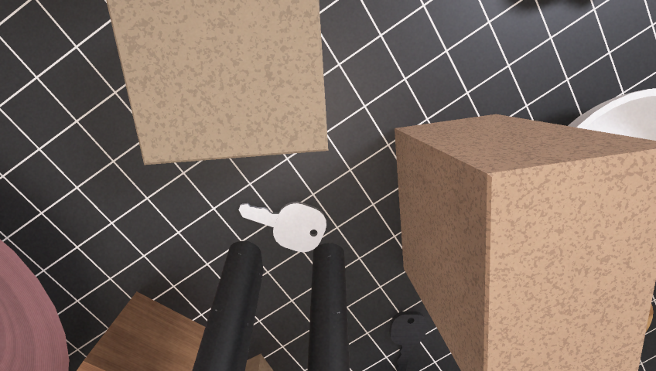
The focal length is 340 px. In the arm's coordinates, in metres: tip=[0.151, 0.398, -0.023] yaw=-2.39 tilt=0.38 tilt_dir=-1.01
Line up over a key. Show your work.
Key: at (291, 224)
Going straight down, the gripper lands at: (291, 192)
Gap right in the image ≈ -0.001 m
Gap up in the image ≈ -0.016 m
Image right, in the arm's axes = (cos(yaw), sin(yaw)) = (cos(-2.39), sin(-2.39)) = (-0.731, -0.683)
Image up, in the arm's axes = (-sin(yaw), cos(yaw)) = (0.683, -0.731)
Move = gap right × image right + gap up × image up = -0.001 × (-0.731, -0.683) + (-0.016) × (0.683, -0.731) = (-0.010, 0.012) m
Target = tip + move = (0.151, 0.398) + (-0.010, 0.012) = (0.141, 0.410) m
Distance to move = √((-0.010)² + 0.012²) = 0.016 m
Lined up before the move (within 0.02 m)? 0.016 < 0.02, so yes
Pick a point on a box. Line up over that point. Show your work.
Box: at (222, 76)
Going straight down, the gripper lands at: (291, 192)
Gap right in the image ≈ -0.022 m
Gap up in the image ≈ 0.054 m
Image right, in the arm's axes = (cos(yaw), sin(yaw)) = (cos(-2.39), sin(-2.39)) = (-0.731, -0.683)
Image up, in the arm's axes = (-sin(yaw), cos(yaw)) = (0.683, -0.731)
Move = gap right × image right + gap up × image up = -0.022 × (-0.731, -0.683) + 0.054 × (0.683, -0.731) = (0.053, -0.024) m
Target = tip + move = (0.151, 0.398) + (0.053, -0.024) = (0.204, 0.374) m
Distance to move = √(0.053² + (-0.024)²) = 0.058 m
Lined up before the move (within 0.02 m)? 0.058 ≥ 0.02, so no
